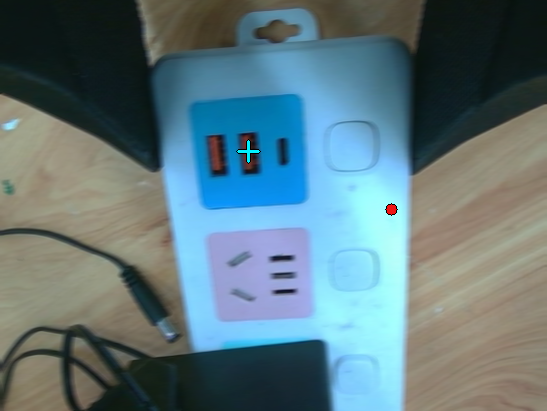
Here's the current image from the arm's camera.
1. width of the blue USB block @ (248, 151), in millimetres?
34 millimetres
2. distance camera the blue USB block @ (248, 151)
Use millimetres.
133 millimetres
